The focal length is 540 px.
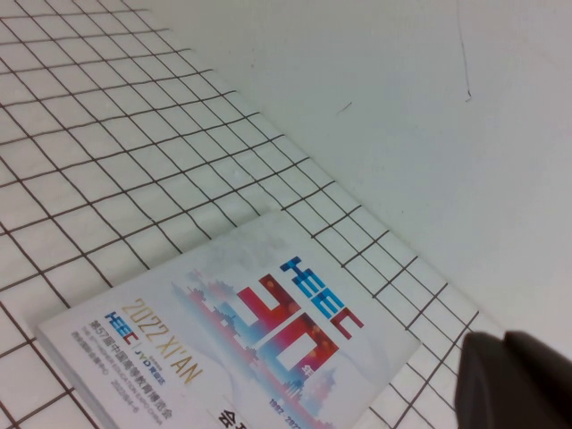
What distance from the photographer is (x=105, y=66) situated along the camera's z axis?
0.638 metres

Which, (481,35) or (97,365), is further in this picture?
(481,35)

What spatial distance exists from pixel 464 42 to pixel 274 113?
264 mm

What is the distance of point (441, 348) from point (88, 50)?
1.720 feet

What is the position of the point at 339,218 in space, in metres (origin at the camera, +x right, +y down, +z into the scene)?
(0.066, -0.009, 0.653)

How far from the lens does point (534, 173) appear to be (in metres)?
0.543

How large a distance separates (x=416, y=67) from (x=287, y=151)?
7.71 inches

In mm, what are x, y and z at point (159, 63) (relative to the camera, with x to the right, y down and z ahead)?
(-158, -206, 691)

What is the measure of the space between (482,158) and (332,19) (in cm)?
22.5

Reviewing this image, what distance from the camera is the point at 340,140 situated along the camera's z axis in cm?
66.9

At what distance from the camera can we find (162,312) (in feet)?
1.466

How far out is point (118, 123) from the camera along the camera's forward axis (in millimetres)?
585

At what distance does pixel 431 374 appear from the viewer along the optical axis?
0.548 metres

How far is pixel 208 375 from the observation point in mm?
429

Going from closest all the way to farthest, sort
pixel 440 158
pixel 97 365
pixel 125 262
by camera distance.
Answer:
pixel 97 365 < pixel 125 262 < pixel 440 158

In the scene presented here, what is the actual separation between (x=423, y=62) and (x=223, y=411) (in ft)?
1.290

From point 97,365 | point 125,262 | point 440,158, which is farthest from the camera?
point 440,158

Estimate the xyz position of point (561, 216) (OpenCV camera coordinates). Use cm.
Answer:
(27.6, -0.9, 54.5)

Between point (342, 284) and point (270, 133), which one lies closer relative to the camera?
point (342, 284)

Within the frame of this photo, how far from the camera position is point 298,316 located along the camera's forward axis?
0.511 meters

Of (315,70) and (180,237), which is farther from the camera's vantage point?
(315,70)

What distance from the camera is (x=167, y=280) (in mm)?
470

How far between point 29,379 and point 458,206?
45.5 centimetres
